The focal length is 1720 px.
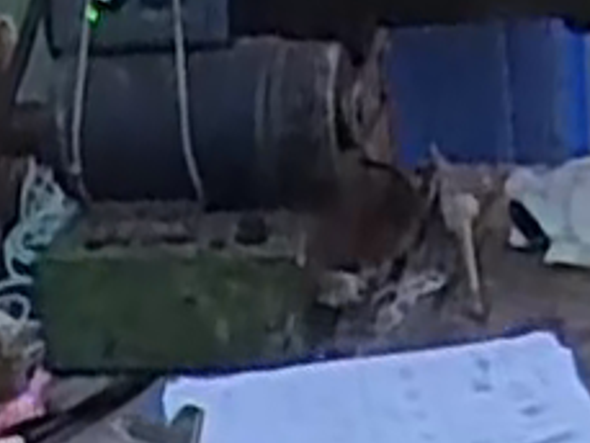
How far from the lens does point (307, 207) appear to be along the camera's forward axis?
93.2cm

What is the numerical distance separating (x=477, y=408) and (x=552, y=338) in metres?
0.098

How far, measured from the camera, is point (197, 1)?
895 millimetres

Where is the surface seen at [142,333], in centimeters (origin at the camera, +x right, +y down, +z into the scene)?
(-8.0, 5.9, 91.3)

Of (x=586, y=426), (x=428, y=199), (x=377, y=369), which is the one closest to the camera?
(x=586, y=426)

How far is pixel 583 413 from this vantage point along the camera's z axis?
0.817 meters

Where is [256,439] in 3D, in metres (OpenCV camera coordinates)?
(-0.018, 0.104, 0.829)

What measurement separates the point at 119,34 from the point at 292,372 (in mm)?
198

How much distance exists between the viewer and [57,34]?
938 millimetres

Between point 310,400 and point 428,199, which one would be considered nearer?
point 310,400

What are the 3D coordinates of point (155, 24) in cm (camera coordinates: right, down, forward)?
(-7.3, -10.3, 89.7)

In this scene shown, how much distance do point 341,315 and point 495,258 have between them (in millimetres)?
129

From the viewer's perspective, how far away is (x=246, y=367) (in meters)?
0.909

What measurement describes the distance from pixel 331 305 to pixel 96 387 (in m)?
0.133

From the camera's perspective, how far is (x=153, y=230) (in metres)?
0.919

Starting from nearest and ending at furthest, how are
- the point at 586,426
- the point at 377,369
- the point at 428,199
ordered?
the point at 586,426
the point at 377,369
the point at 428,199

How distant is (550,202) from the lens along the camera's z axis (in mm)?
1024

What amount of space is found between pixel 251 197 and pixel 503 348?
0.156 metres

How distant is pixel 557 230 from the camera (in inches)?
40.11

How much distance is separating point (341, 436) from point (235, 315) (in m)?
0.120

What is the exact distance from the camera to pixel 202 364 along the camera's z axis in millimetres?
921

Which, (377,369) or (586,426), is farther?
(377,369)
